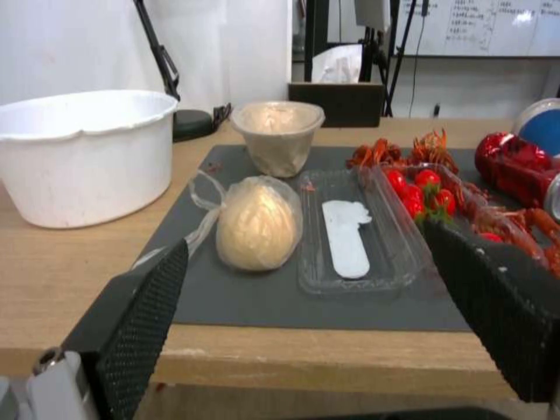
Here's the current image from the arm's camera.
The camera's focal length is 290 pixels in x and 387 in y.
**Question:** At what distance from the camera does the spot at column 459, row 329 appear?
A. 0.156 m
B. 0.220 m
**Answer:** B

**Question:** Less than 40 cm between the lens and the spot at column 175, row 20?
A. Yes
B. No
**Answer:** B

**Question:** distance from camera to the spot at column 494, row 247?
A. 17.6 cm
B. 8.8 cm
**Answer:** B

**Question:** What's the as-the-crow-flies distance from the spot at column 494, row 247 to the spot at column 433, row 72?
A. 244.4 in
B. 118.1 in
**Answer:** B

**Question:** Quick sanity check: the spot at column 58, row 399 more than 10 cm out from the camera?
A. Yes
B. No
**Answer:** B

